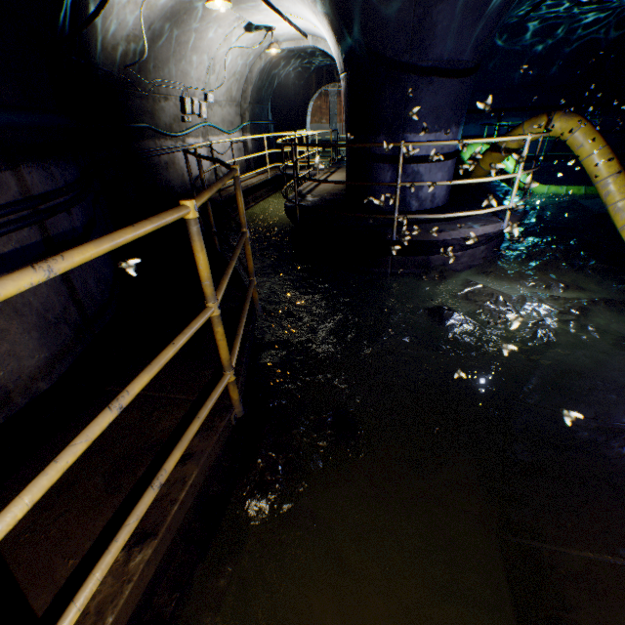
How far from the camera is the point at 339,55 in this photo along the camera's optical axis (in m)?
5.42

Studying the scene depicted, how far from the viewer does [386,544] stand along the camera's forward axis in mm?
2152

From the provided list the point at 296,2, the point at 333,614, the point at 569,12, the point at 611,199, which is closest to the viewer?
the point at 333,614

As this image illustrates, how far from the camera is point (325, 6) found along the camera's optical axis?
4859mm

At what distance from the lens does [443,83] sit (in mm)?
4926

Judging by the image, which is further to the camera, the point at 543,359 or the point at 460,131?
the point at 460,131

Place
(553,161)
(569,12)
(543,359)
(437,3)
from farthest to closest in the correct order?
(553,161)
(569,12)
(437,3)
(543,359)

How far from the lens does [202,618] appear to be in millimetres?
1774

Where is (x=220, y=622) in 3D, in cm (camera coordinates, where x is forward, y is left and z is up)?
(185, 55, -184)

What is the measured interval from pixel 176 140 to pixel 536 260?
28.9ft

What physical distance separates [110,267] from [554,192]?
12.4 meters

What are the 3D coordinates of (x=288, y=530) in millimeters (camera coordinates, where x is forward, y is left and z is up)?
(2254, 173, -1574)

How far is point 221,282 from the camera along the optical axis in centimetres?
183

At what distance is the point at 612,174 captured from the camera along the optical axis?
525cm

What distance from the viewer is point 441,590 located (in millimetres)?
1933

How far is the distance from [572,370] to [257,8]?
914cm

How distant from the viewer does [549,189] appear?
33.0 feet

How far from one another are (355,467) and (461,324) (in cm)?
235

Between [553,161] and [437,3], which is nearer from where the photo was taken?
[437,3]

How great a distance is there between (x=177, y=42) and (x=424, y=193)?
21.6ft

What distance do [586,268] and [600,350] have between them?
2.35 metres

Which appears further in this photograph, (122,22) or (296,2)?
(296,2)

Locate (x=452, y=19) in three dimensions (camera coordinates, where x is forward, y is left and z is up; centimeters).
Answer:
(435, -195, 408)
